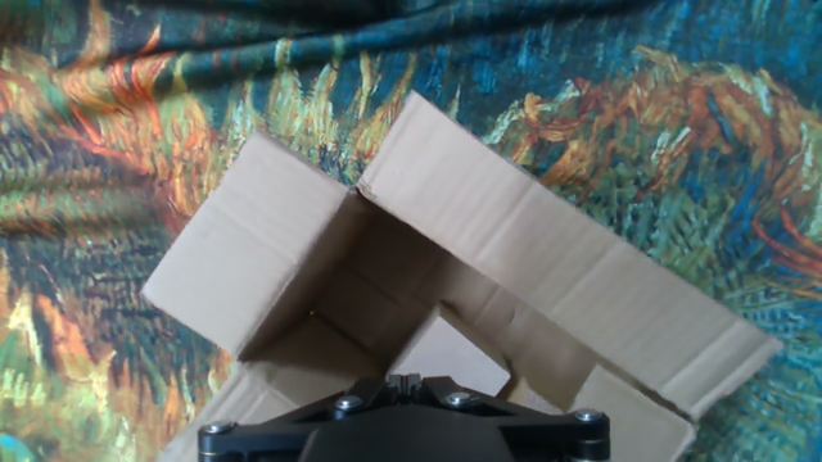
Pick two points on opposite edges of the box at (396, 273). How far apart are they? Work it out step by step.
Real span ≈ 24.2 cm
Edges: (146, 284), (653, 263)
Span in pixels = √((653 − 146)² + (284 − 263)²) = 507 px
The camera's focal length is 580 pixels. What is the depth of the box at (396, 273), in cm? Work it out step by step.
Distance = focal length × real span ÷ span in pixels = 580 × 24.2 ÷ 507 = 27.7 cm
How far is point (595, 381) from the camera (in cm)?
27.4
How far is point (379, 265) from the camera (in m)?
0.422
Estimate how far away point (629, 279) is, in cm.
26.1
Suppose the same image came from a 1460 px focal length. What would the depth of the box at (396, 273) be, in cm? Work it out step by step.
Distance = focal length × real span ÷ span in pixels = 1460 × 24.2 ÷ 507 = 69.7 cm
